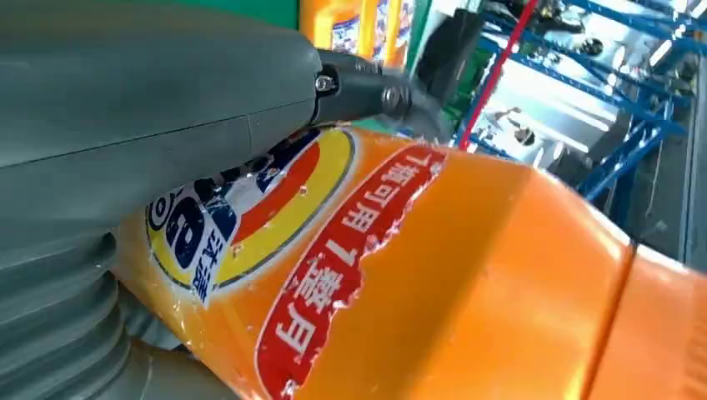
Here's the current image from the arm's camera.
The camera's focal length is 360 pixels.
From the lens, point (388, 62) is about 58.9 cm away.
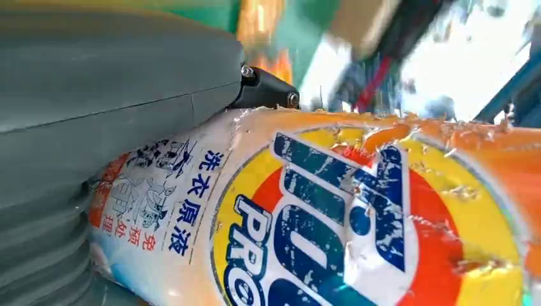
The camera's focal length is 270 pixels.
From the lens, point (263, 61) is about 55.0 cm away.
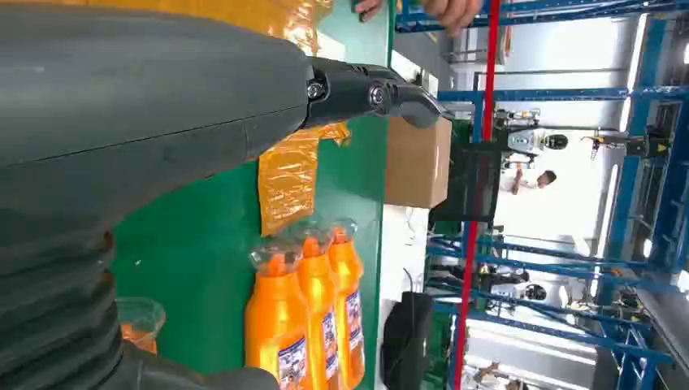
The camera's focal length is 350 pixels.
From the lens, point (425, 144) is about 79.6 cm away.
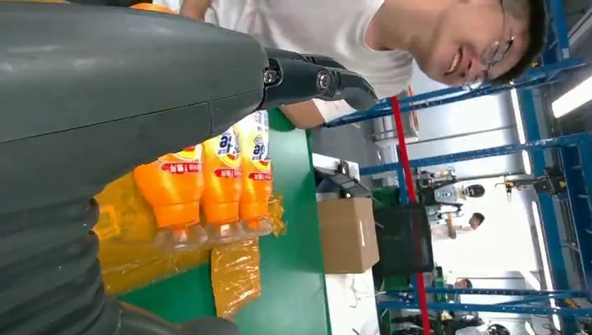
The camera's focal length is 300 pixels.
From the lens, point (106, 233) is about 33.8 cm away.
